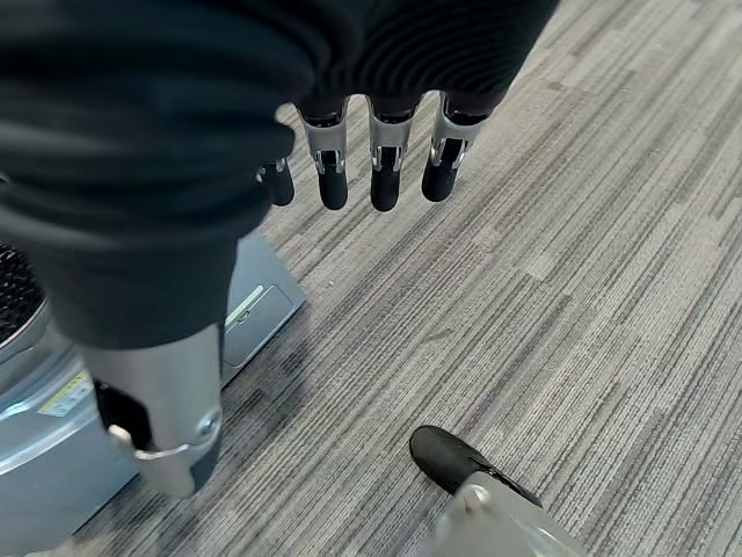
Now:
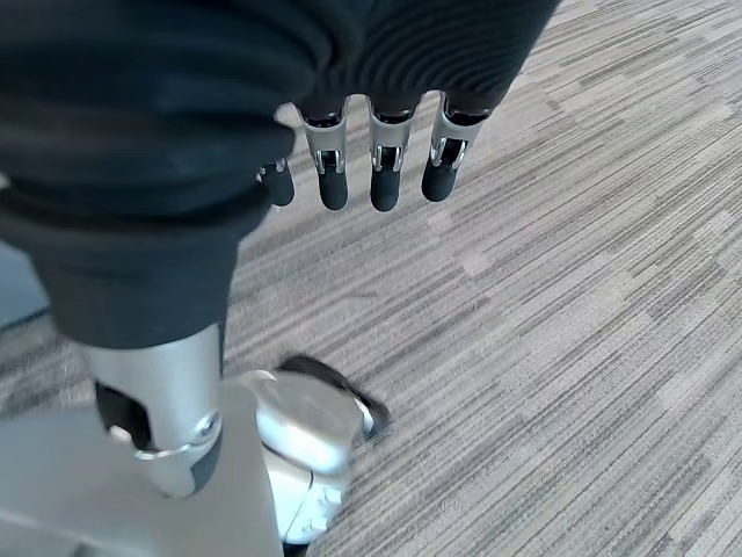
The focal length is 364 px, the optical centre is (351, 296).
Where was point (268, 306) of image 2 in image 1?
[354, 378]
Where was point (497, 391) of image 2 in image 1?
[622, 391]
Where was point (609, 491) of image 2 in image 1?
out of view
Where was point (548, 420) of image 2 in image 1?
[693, 405]
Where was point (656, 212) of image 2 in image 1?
[711, 144]
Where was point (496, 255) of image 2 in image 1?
[559, 250]
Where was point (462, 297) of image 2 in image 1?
[540, 304]
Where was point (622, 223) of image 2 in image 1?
[679, 168]
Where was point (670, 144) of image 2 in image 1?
[692, 72]
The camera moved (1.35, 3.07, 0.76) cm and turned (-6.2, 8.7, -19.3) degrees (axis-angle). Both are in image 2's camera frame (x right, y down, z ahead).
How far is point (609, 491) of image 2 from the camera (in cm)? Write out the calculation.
Same point in image 1: out of view, so can't triangulate
Depth by eye ≈ 52.2 cm
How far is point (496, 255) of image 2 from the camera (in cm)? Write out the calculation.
Same point in image 1: (559, 250)
Lens distortion: small
Without the rotation = (559, 250) rotated by (6.2, -8.7, 19.3) degrees = (503, 273)
Shift in y = 273 - 255 = 18 px
Pixels from centre = 273 - 296 = -23 px
Depth = (focal length * move down - pixels from centre * move ahead) / shift = (364 * 3.07 - (-23) * 0.76) / 18 = (1117.48 - (-17.48)) / 18 = 1134.96 / 18 = 63.1 cm
